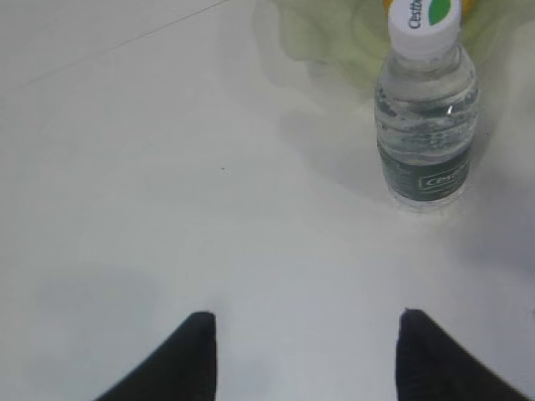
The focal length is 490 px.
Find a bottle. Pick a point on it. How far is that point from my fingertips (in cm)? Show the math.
Where the fingertips would meet: at (305, 346), depth: about 12.0 cm
Bottle: at (426, 109), depth: about 26.1 cm
Forward = object depth - fingertip depth = 26.1 - 12.0 = 14.1 cm
Right of the fingertips: about 6.7 cm
Down from the fingertips: about -8.8 cm
Distance = sqrt(forward^2 + right^2 + down^2) = sqrt(14.1^2 + 6.7^2 + (-8.8)^2) = 17.9 cm
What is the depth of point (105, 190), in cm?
46.1
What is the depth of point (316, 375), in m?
0.351
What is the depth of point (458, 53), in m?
0.243
